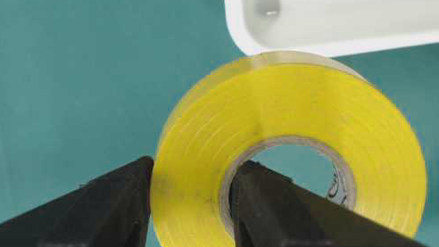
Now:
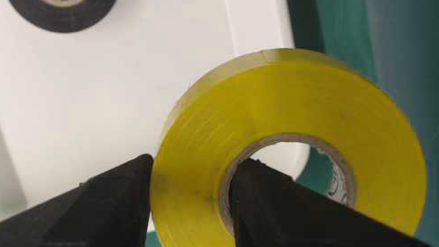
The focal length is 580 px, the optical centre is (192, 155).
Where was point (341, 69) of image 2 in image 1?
moved
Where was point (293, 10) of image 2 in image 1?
out of view
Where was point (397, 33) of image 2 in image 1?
out of view
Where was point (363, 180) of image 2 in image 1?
moved
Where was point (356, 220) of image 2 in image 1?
on the gripper
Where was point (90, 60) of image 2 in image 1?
out of view
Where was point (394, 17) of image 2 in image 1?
out of view
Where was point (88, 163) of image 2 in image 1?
out of view
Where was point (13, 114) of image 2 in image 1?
out of view
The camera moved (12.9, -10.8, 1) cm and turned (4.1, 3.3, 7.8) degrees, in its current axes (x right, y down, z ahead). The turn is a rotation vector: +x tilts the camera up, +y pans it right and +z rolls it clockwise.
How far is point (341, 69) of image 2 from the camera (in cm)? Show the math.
In image 1: it moved, so can't triangulate
Depth ≈ 13.3 cm
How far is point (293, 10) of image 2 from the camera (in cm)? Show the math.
In image 1: out of view, so can't triangulate
Depth ≈ 37.8 cm
